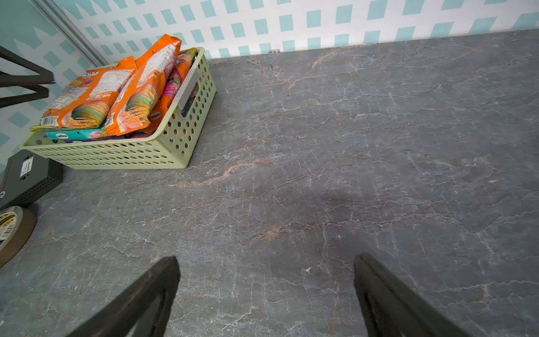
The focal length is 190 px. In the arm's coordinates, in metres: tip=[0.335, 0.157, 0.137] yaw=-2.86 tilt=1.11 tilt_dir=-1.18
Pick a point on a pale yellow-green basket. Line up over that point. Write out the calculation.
Pale yellow-green basket: pixel (163, 150)
Going straight down, the gripper lands at: (294, 292)
Error right in the image ≈ -0.167 m
Error up in the image ≈ 0.159 m
Image right, in the arm's axes = (cos(yaw), sin(yaw)) = (cos(-2.86), sin(-2.86)) = (-0.961, -0.278)
Image up, in the arm's axes = (-sin(yaw), cos(yaw)) = (0.278, -0.961)
Move = error right · image right + error up · image up = -0.167 · (-0.961, -0.278) + 0.159 · (0.278, -0.961) = (0.205, -0.106) m
Target = tip + move = (0.335, 0.157) + (0.205, -0.106) = (0.540, 0.051) m
Distance to move = √(0.205² + (-0.106)²) = 0.231 m
Lined up before the move (within 0.02 m)? 0.231 ≥ 0.02, so no
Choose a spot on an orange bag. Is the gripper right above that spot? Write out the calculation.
Orange bag: pixel (135, 102)
Going straight down, the gripper lands at: (294, 292)
Error right in the image ≈ -0.194 m
Error up in the image ≈ 0.206 m
Image right, in the arm's axes = (cos(yaw), sin(yaw)) = (cos(-2.86), sin(-2.86)) = (-0.961, -0.278)
Image up, in the arm's axes = (-sin(yaw), cos(yaw)) = (0.278, -0.961)
Move = error right · image right + error up · image up = -0.194 · (-0.961, -0.278) + 0.206 · (0.278, -0.961) = (0.244, -0.144) m
Target = tip + move = (0.335, 0.157) + (0.244, -0.144) = (0.579, 0.013) m
Distance to move = √(0.244² + (-0.144)²) = 0.283 m
Lined up (within 0.02 m)? 0.283 ≥ 0.02, so no
